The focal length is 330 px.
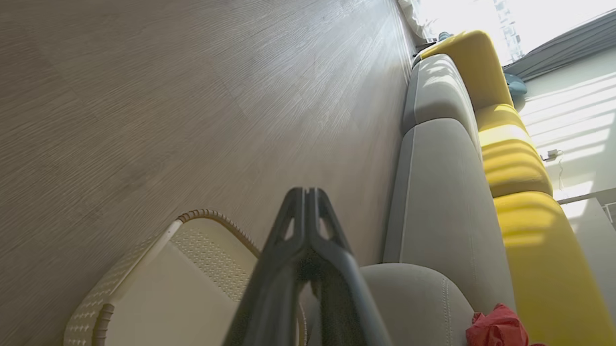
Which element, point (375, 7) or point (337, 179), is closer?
point (337, 179)

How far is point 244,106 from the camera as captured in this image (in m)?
0.82

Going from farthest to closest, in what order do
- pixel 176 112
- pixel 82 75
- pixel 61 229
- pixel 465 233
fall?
1. pixel 465 233
2. pixel 176 112
3. pixel 82 75
4. pixel 61 229

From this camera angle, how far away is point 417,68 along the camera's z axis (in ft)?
8.54

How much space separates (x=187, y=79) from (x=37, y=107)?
29.3 centimetres

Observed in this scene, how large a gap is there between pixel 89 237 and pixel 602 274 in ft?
6.90

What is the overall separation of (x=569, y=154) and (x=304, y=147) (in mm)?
2352

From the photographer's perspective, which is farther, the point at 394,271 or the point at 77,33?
the point at 394,271

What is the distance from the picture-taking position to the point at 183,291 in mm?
493

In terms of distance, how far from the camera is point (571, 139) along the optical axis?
2424 millimetres

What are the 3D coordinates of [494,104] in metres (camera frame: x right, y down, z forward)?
(1.624, -0.602, 2.772)

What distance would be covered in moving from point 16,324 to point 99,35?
45.2 cm

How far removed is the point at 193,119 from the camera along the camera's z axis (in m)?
0.68

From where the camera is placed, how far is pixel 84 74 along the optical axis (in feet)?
1.69

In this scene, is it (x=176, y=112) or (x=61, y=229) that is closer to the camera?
(x=61, y=229)

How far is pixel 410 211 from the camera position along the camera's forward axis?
1.24 m

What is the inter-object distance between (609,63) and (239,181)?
397.5 centimetres

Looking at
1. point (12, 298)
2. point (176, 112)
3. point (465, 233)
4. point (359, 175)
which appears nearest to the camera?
point (12, 298)

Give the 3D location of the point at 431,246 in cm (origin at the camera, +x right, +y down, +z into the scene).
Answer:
(39.7, 23.7, 105.3)

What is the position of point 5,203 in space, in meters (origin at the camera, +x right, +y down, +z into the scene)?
(-0.369, 0.037, 0.394)

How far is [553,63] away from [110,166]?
4280 mm

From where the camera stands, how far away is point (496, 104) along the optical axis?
2766mm

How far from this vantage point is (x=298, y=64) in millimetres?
1134
